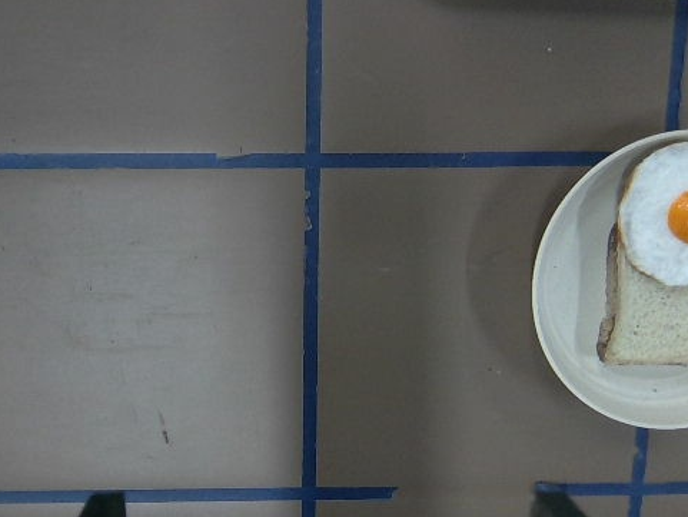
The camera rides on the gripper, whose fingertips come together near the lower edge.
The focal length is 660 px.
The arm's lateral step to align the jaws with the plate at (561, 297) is 18.3 cm right.
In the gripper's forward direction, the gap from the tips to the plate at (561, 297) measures 29.7 cm.
